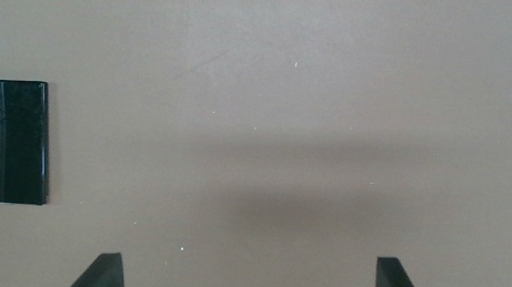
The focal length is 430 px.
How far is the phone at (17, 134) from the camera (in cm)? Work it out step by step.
Real size ≈ 15.6 cm
Endpoints: (17, 81), (18, 203)
Size in pixels = sqrt((18 - 17)^2 + (203 - 81)^2) = 122 px
Distance from the camera = focal length * real size / size in pixels = 430 * 15.6 / 122 = 55.0 cm
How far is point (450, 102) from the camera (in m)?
0.532
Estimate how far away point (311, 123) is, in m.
0.536
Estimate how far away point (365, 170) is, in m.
0.541
